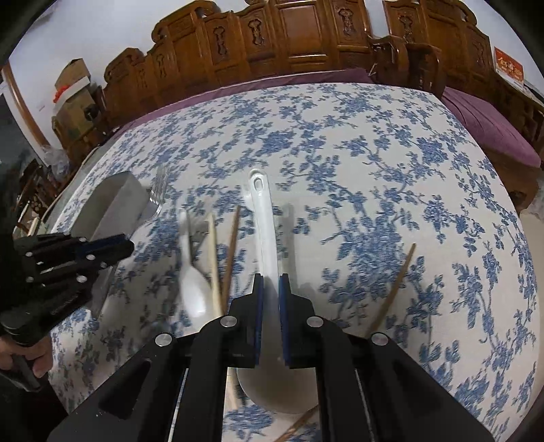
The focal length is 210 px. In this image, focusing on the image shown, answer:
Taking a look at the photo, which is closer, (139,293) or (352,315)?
(352,315)

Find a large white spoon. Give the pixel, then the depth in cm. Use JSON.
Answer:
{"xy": [262, 204], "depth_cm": 16.2}

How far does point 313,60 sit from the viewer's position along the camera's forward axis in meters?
0.796

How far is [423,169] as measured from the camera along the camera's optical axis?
200mm

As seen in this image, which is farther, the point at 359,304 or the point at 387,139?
the point at 387,139

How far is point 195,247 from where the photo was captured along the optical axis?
0.211m

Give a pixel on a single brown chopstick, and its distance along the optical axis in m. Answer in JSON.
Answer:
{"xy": [394, 286], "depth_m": 0.142}

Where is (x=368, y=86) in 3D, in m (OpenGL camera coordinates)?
(0.232, 0.338, -0.370)

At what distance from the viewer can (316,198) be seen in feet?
0.688

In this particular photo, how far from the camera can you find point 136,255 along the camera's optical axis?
0.227 meters

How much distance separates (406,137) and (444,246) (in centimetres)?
18.0

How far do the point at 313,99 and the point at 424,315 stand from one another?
0.411 m

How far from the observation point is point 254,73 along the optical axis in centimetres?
92.3

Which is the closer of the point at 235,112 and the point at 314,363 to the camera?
the point at 314,363

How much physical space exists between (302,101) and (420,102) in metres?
0.265

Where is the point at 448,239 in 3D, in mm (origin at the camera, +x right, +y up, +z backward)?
(169, -10, -147)

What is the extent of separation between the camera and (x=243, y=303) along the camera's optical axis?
0.090 m

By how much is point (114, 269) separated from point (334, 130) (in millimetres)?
370

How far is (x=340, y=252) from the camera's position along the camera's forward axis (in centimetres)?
17.0
